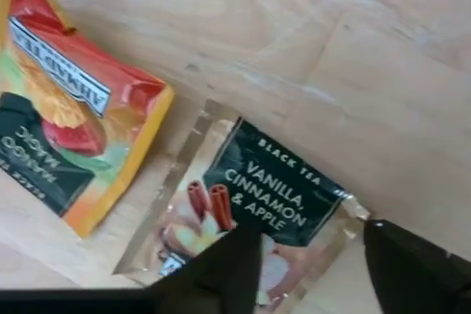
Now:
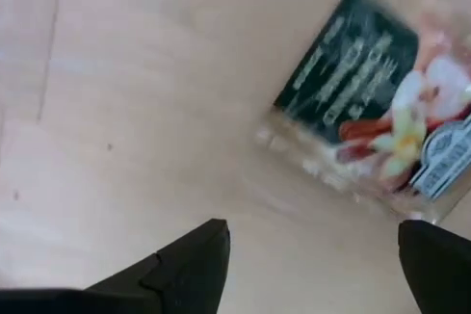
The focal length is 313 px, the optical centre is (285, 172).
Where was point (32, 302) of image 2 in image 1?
on the gripper
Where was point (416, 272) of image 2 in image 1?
on the gripper
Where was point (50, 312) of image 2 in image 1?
on the gripper
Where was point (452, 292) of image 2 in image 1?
on the gripper
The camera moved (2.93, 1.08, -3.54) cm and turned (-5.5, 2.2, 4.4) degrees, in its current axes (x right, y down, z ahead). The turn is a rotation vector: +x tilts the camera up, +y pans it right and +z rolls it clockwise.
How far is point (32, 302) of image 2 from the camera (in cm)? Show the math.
In image 1: it moves with the camera, so can't triangulate
Estimated depth ≈ 3.5 cm
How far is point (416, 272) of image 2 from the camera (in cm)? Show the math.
In image 1: it moves with the camera, so can't triangulate
Estimated depth ≈ 9.3 cm
